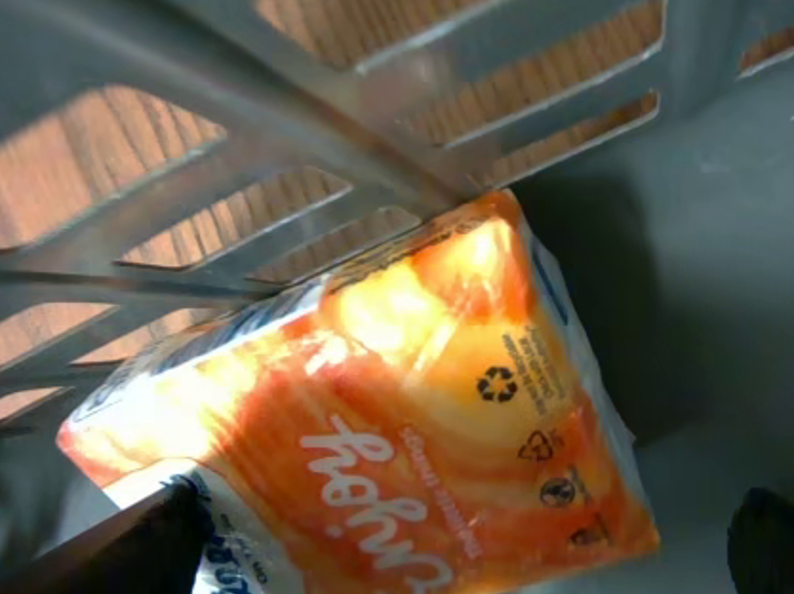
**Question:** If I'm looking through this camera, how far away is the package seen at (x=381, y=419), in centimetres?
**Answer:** It's roughly 7.4 centimetres from the lens.

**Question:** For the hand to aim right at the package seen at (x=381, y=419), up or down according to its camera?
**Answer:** Go up to aim at the package seen at (x=381, y=419).

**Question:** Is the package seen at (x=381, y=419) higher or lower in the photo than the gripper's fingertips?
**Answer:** In the photo, the package seen at (x=381, y=419) appears higher than the gripper's fingertips.

